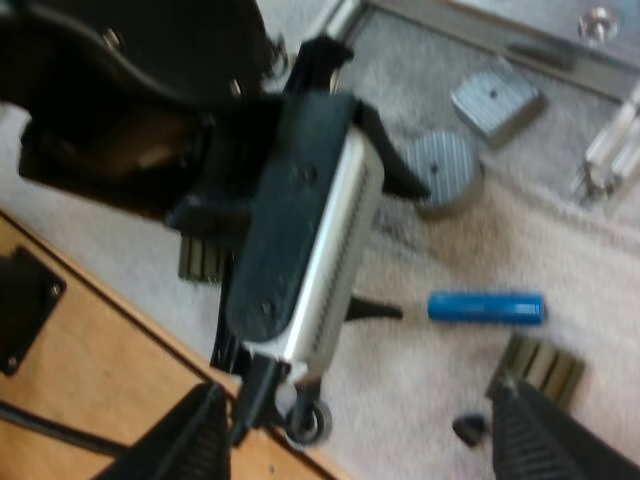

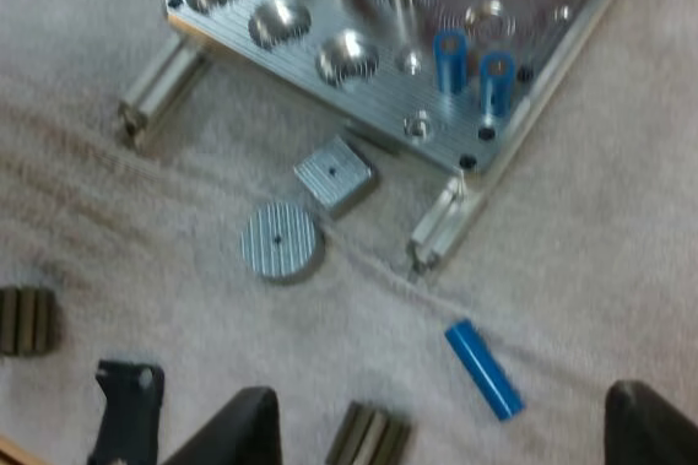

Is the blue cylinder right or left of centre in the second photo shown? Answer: Right.
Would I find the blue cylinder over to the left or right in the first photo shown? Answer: Right.
